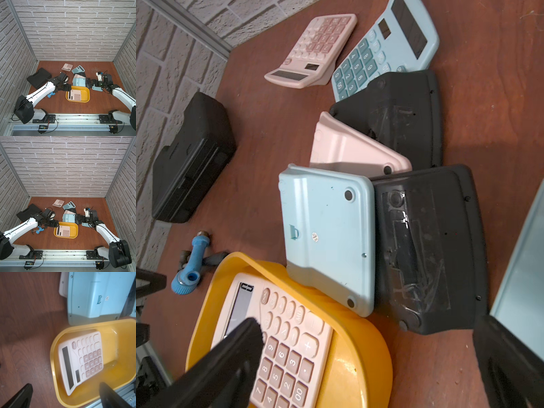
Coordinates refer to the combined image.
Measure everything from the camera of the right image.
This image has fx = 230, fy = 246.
Measure how far the surface at column 292, row 293 and the surface at column 468, row 96 are from each other. Give it in centimeters. Just the number.
24.3

Out of the black face-down calculator at column 428, row 247 and the surface at column 313, row 250, which is closer in?
black face-down calculator at column 428, row 247

How far is the surface at column 415, row 331 from me, looking through this camera? Give it in centimeters. Just the number.
16.8

So how far away from us is the surface at column 373, row 197 in this picture? Give it in centimeters. Just the number.
17.8

depth from camera for the surface at column 468, row 96
Give it in centimeters. Just the number.
21.1

Find the distance between the surface at column 454, row 305 and the black face-down calculator at column 428, row 247. Give it in centimeters. Just the number.
4.5

